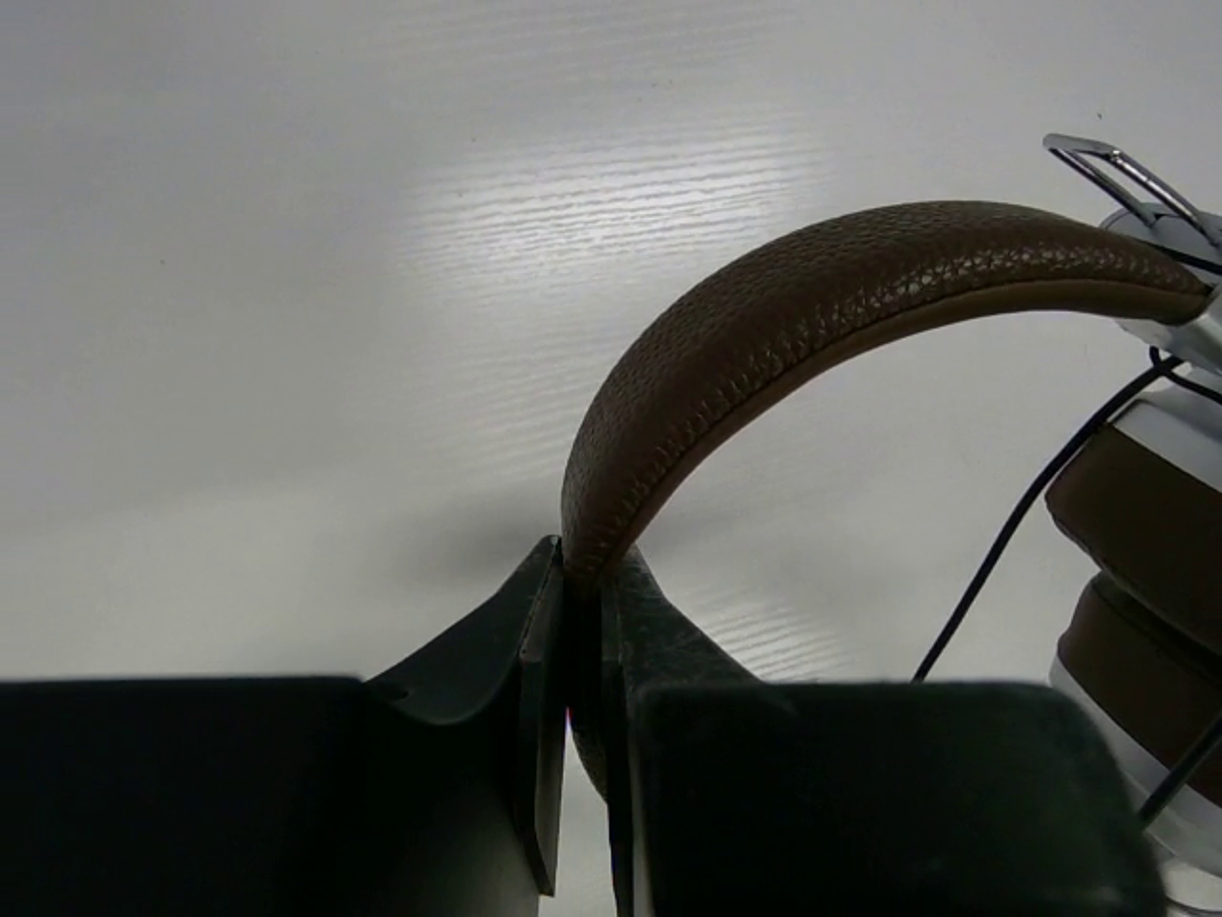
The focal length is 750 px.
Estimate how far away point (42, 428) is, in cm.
23.8
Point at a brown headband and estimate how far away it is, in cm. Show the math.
Location: (842, 287)
Opposite edges: (565, 471), (1093, 229)
Size in pixels = √((1093 − 565)² + (471 − 229)²) = 581 px
Physical size ≈ 8.5 cm
Depth = focal length × physical size ÷ size in pixels = 750 × 8.5 ÷ 581 = 11.0 cm
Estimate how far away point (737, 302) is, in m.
0.107
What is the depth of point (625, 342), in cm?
28.8
